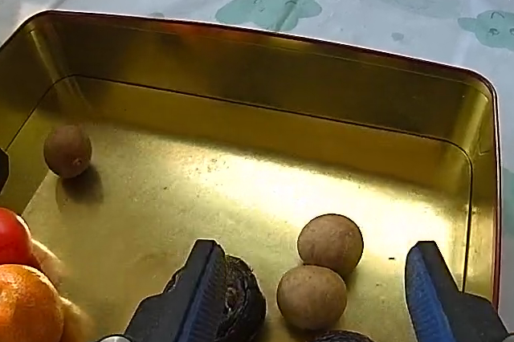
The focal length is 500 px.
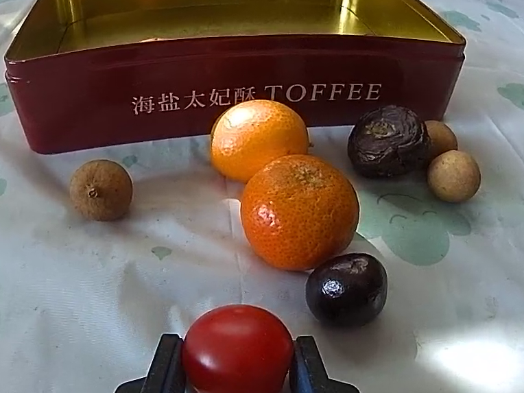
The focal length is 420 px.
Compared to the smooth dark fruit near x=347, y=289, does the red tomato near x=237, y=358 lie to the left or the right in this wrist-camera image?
left
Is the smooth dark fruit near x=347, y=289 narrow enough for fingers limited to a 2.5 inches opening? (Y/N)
Y.
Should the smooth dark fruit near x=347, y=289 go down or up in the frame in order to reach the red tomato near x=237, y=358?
down
